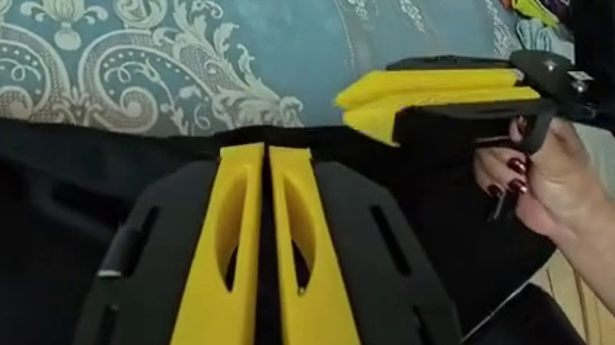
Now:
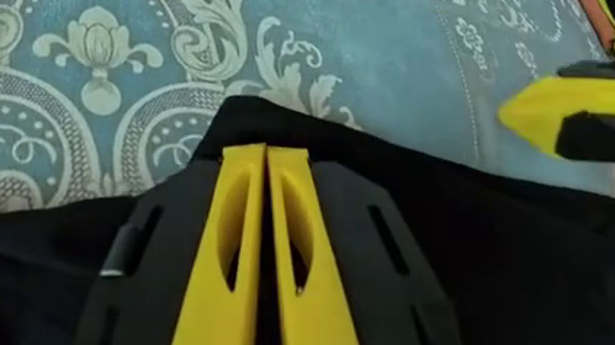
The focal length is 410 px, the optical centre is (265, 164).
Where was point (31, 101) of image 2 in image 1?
[21, 43]
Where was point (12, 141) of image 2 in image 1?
[10, 68]
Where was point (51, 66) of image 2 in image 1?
[33, 21]
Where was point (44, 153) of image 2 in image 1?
[32, 74]
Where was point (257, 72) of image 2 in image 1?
[173, 21]
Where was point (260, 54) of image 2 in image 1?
[175, 10]
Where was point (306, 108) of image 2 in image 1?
[210, 45]
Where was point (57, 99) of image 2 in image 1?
[38, 41]
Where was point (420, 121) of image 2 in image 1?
[303, 55]
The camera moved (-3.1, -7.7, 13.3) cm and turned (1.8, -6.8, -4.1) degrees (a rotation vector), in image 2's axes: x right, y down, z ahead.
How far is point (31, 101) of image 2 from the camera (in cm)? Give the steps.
Match in image 1: (21, 43)
Lens distortion: too large to triangulate
Depth ≈ 23.5 cm
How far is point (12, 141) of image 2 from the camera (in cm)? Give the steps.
Match in image 1: (10, 68)
Lens distortion: too large to triangulate
Depth ≈ 22.3 cm
